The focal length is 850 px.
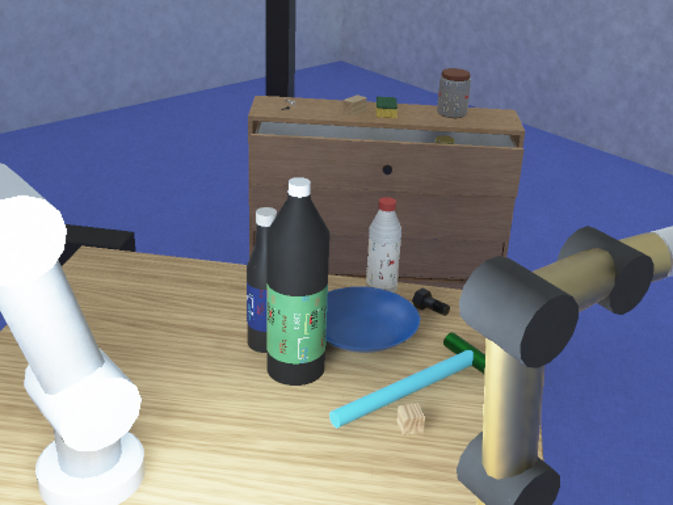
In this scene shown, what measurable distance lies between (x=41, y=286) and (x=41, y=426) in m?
0.356

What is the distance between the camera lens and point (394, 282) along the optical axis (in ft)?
4.910

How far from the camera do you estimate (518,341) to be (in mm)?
714

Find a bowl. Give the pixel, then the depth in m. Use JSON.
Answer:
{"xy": [369, 319], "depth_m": 1.427}

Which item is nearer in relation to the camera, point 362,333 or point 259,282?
point 259,282

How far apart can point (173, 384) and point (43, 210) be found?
0.480m

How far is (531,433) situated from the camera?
81.1 centimetres

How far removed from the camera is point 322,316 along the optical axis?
4.057 ft

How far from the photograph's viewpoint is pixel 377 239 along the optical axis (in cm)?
145.0

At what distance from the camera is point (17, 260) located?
85.3cm

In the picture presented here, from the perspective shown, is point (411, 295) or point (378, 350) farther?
point (411, 295)

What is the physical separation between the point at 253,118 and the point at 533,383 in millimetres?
1731

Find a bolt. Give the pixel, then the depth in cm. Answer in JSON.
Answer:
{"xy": [429, 302], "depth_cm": 144.7}

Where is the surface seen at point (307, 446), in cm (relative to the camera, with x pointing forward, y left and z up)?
(115.6, 3.8, -26.2)

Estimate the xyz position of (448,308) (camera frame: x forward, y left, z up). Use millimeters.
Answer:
(1437, -190, -96)

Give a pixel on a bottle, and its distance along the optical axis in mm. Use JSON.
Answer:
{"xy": [385, 248], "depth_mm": 1454}

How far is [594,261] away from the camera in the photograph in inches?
34.02

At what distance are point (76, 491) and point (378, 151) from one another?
1.453 meters

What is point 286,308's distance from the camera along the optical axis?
47.58 inches
